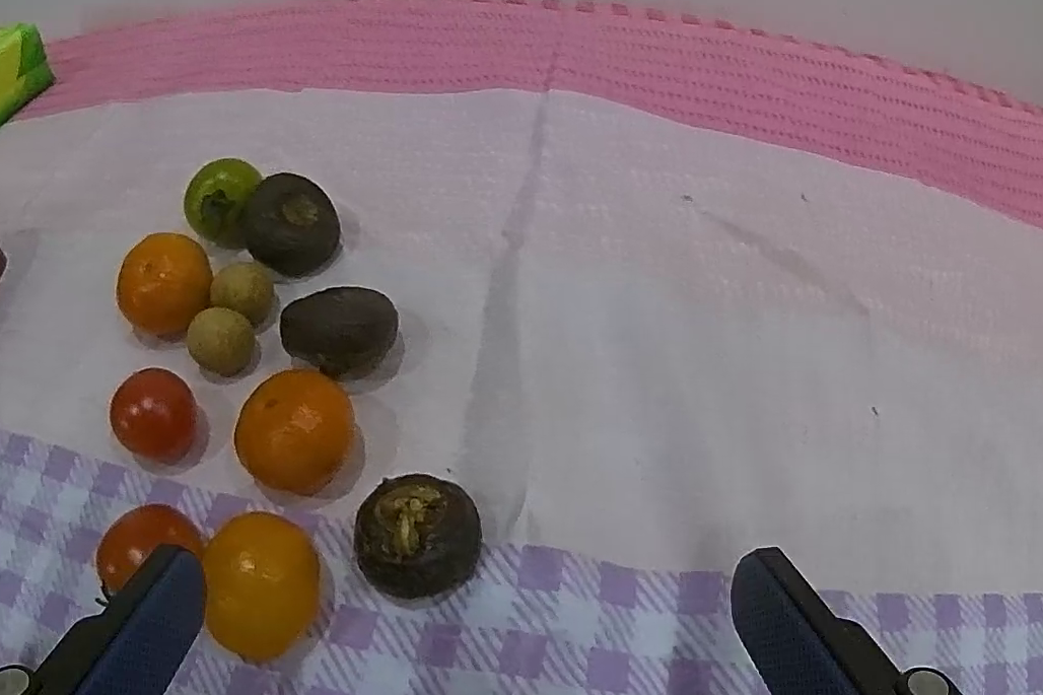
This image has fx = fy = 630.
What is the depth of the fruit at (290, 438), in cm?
19.0
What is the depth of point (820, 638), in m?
0.07
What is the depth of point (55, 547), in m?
0.18
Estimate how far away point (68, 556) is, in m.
0.18
